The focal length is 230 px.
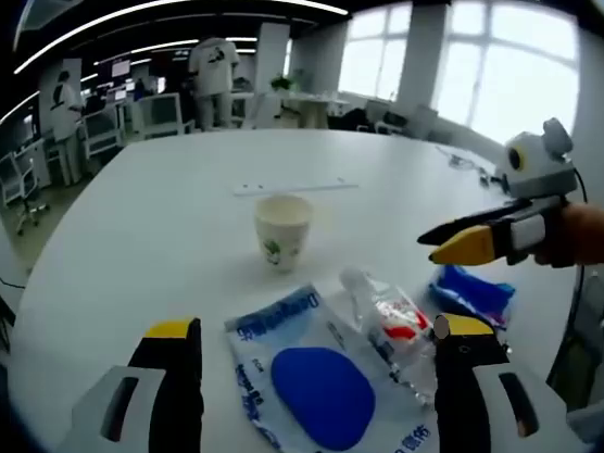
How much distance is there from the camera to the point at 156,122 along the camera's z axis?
174.3 centimetres

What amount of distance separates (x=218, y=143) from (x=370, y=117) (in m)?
2.421

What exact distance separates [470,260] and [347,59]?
4.771 m

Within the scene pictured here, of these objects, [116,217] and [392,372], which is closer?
[392,372]

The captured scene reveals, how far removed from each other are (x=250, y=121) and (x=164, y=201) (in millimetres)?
1608

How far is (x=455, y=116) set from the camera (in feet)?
6.448

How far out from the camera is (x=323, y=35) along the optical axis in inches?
157.64

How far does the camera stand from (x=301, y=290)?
0.229 m

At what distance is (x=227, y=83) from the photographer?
2.173 metres

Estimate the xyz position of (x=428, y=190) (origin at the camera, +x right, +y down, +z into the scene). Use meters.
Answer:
(0.363, -0.102, 0.587)

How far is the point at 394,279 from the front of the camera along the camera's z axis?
29.9cm

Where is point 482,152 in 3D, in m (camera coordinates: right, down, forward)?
(1.853, -0.758, 1.746)

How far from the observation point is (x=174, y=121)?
1807mm

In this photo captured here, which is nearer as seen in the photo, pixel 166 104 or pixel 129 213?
pixel 129 213

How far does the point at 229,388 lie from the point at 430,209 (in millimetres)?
531

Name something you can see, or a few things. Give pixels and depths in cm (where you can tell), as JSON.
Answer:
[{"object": "small blue pack", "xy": [474, 293], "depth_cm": 23.7}, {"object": "paper cup", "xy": [284, 231], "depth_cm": 24.7}, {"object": "white table", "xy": [159, 237], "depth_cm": 32.0}, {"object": "crumpled clear plastic bottle", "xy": [387, 323]}, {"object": "thin white strip", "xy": [293, 186], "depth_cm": 50.1}]

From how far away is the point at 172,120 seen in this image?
5.871 ft

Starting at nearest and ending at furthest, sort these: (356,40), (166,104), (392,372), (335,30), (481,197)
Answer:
1. (392,372)
2. (481,197)
3. (166,104)
4. (356,40)
5. (335,30)
